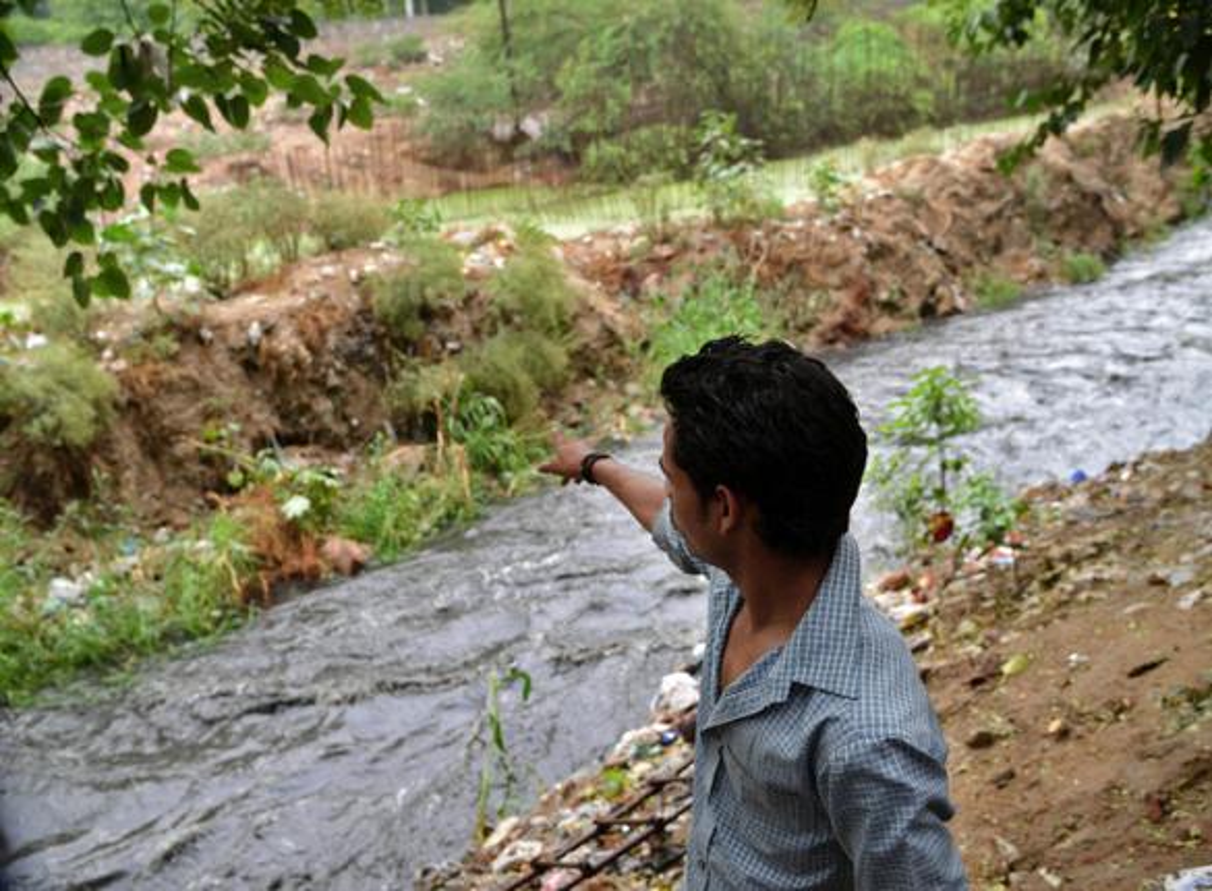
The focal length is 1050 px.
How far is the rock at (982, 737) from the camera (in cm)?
294.7
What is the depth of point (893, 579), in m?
4.809
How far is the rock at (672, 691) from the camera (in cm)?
443.4
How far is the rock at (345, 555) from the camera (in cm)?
650.8
